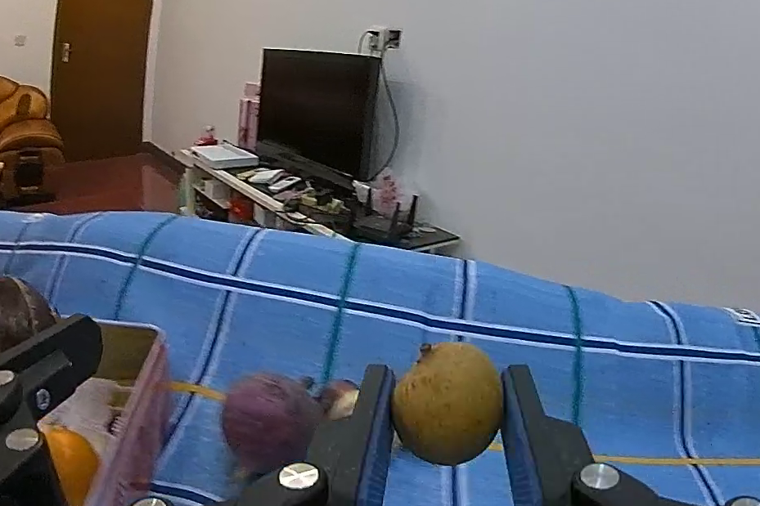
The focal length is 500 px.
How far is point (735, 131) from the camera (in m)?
1.062
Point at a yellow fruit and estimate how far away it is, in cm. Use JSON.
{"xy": [75, 460], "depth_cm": 16.3}
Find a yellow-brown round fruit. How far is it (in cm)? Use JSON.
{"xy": [447, 405], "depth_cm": 10.5}
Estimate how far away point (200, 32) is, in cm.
290.8
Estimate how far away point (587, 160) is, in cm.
134.6
